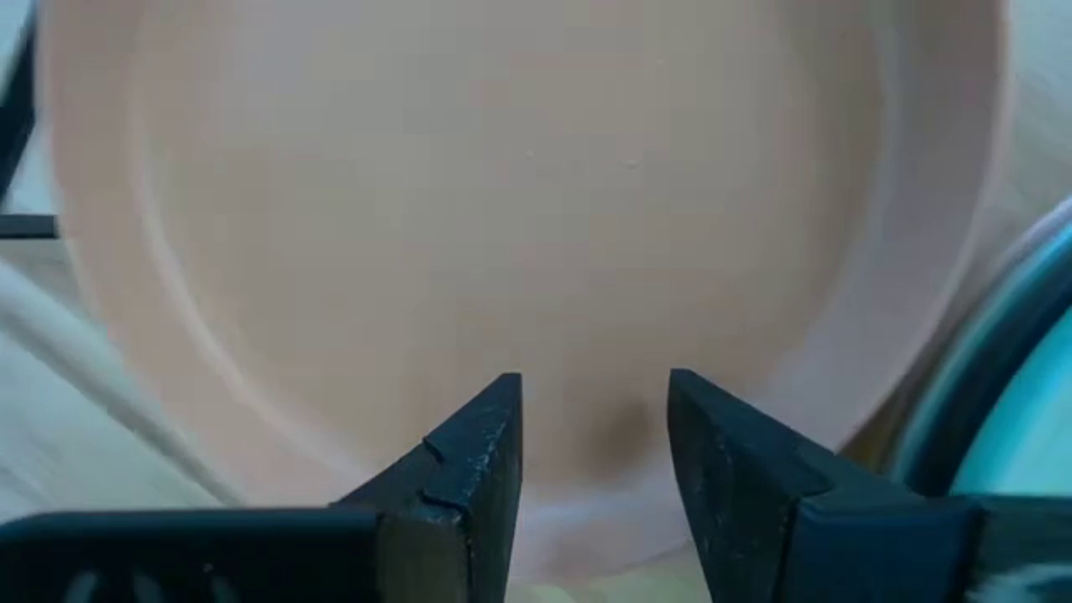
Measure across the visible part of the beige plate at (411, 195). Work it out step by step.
Real size ≈ 17.8 cm
Edge pixels: (87, 288), (952, 288)
Apparent size = 952 - 87 = 865 px
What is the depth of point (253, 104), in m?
0.131
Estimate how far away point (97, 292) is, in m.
0.123
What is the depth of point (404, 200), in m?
0.133
